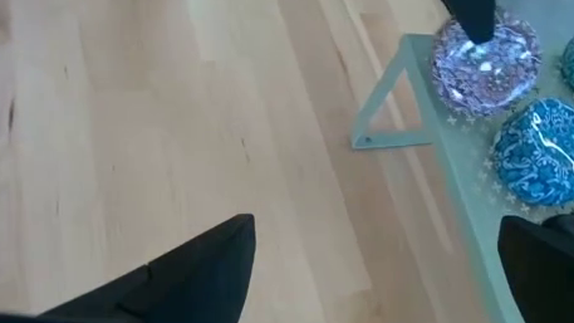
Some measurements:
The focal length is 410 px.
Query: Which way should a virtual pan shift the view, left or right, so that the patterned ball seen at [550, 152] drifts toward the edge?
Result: left
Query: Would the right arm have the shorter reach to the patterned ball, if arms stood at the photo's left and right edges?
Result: yes
